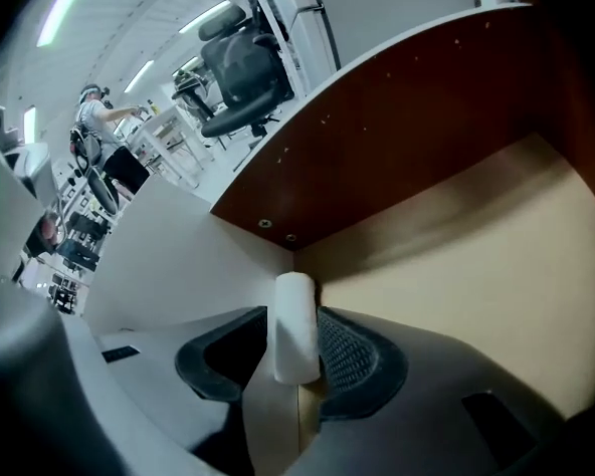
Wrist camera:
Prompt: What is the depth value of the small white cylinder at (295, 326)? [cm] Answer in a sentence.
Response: As far as I can tell, the small white cylinder at (295, 326) is 10.9 cm from the camera.

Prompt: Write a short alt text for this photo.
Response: A wrist-camera view of a gripper reaching into an open box or drawer, with a bright workspace in the background.

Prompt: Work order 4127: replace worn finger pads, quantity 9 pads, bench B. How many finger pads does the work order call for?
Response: 9 pads

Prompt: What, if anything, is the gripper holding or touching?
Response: A white, roughly cylindrical object is between the gripper's fingers.

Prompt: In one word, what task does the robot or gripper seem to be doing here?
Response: Grasping

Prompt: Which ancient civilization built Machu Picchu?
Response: The Inca civilization built Machu Picchu in the 15th century.

